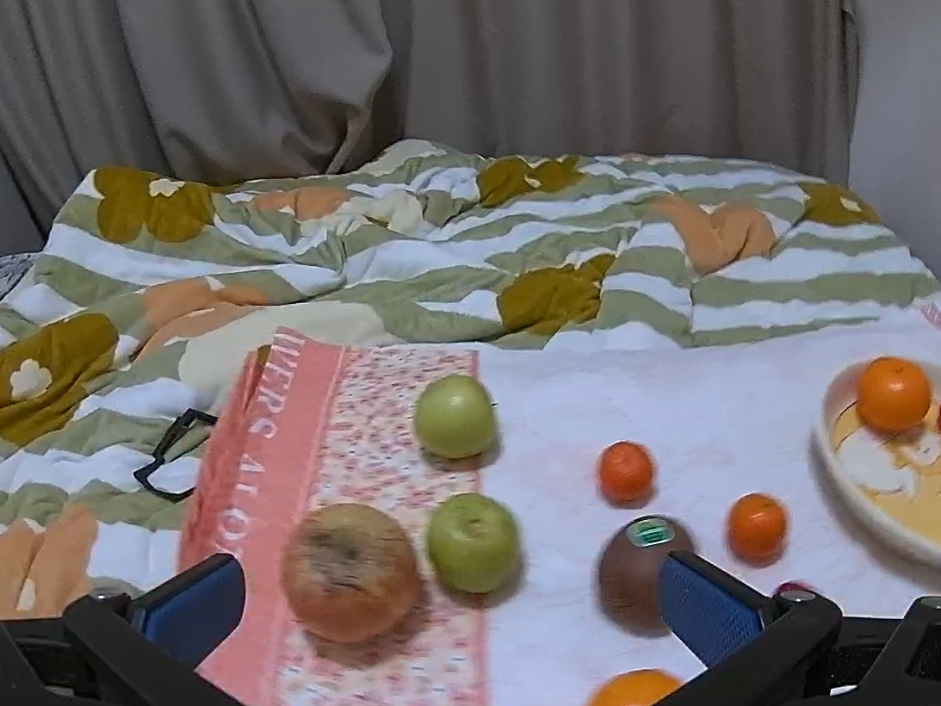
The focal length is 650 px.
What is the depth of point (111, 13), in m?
1.138
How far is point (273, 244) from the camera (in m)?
1.054
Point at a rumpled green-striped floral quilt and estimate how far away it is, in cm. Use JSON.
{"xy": [448, 260], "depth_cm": 99.0}
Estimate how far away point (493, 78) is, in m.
1.398
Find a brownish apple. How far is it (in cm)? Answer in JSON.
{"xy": [351, 572], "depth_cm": 30.3}
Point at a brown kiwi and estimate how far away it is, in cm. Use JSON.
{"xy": [634, 570], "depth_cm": 30.9}
